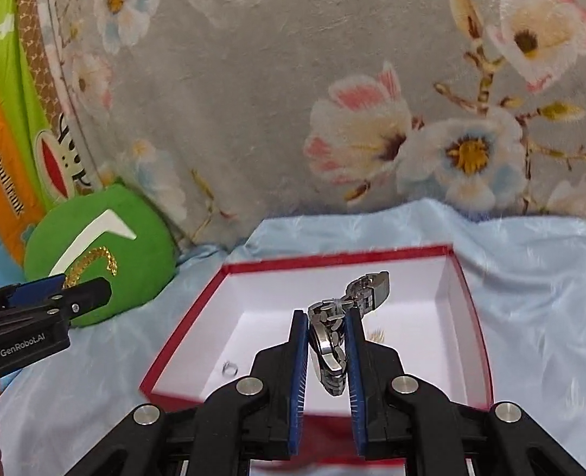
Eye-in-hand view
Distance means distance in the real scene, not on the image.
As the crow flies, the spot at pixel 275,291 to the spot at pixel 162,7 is 0.497 m.
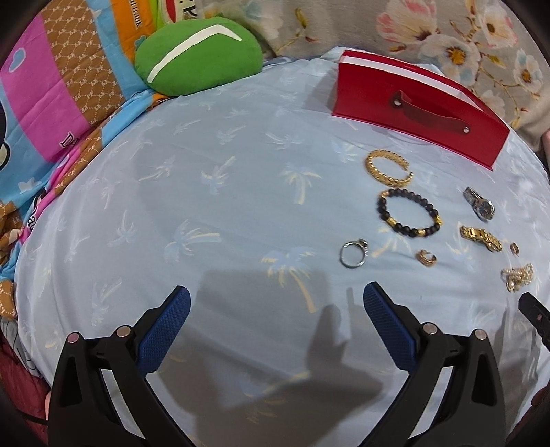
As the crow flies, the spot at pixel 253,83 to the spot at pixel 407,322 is 0.509 m.
